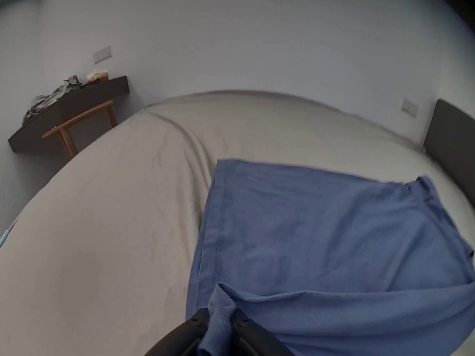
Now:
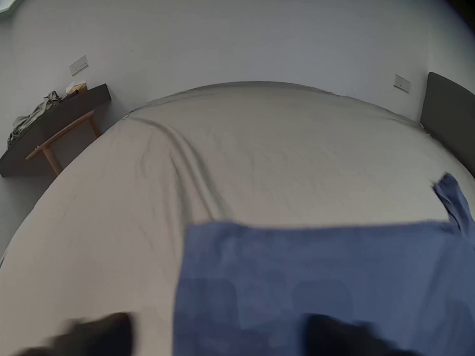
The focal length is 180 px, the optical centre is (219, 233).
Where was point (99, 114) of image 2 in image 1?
[117, 104]
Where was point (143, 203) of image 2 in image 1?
[159, 186]
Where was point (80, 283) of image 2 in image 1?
[98, 242]
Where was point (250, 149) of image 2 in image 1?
[252, 153]
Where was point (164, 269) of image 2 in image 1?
[173, 234]
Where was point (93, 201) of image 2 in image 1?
[113, 180]
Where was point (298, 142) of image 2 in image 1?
[294, 151]
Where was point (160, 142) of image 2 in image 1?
[176, 138]
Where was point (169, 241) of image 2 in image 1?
[179, 215]
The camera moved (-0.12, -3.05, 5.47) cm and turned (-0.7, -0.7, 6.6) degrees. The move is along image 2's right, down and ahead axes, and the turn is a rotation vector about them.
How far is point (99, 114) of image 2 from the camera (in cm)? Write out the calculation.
Same point in image 1: (117, 104)
Lens distortion: too large to triangulate
Estimated depth ≈ 96.2 cm
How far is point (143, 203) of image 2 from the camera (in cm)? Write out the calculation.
Same point in image 1: (159, 186)
Lens distortion: too large to triangulate
Estimated depth ≈ 23.4 cm
